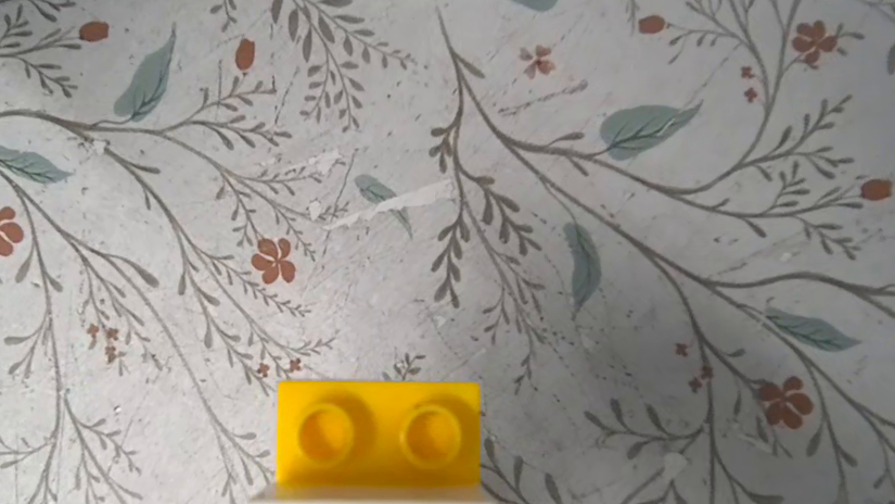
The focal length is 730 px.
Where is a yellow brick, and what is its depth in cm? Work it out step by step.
Pixel: (358, 435)
Endpoints: (277, 434), (480, 434)
Size in the image = 480 − 277 = 203 px
Actual size ≈ 2.9 cm
Depth = focal length × actual size / size in the image = 730 × 2.9 / 203 = 10.4 cm
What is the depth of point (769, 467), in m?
0.225
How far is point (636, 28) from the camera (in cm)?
23.2
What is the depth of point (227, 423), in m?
0.227
